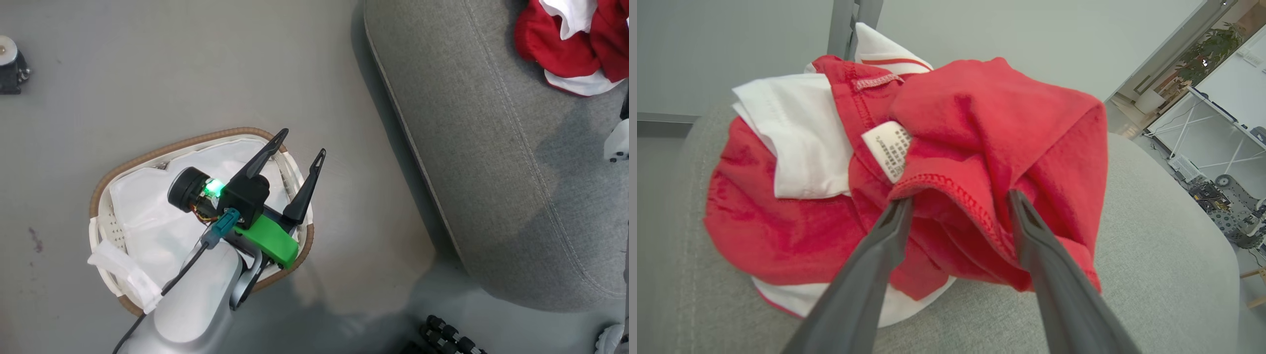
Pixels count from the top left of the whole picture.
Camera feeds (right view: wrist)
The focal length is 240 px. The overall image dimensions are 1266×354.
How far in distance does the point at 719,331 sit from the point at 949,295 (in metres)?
0.12

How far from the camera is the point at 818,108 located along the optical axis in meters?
0.15

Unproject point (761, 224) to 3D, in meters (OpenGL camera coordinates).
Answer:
(-0.095, -0.024, -0.118)

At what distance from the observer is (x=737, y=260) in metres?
0.10

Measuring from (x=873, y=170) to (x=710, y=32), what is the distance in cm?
48.5

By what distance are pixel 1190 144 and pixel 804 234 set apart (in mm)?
3986

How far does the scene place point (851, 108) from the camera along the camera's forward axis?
13.4cm

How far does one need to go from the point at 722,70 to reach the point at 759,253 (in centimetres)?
50.1

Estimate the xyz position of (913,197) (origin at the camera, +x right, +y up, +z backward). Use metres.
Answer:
(-0.016, -0.009, -0.104)

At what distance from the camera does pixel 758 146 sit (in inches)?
4.99

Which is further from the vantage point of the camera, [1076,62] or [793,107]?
[1076,62]

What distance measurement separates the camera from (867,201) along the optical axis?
13.4 cm

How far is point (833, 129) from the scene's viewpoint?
0.474ft

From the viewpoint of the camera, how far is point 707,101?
0.44m

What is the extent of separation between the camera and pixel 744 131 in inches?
5.00

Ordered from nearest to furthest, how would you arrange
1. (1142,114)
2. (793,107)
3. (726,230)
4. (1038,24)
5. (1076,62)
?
(726,230)
(793,107)
(1038,24)
(1076,62)
(1142,114)

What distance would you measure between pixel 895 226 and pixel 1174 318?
1.074 feet

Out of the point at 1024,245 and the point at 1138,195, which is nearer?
the point at 1024,245

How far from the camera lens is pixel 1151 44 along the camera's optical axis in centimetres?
85.0

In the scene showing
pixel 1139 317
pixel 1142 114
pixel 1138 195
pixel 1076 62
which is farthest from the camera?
pixel 1142 114

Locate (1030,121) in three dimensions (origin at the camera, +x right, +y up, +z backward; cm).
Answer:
(3.7, 2.6, -11.3)

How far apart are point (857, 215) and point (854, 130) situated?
0.162 ft

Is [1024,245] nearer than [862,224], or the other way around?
[1024,245]
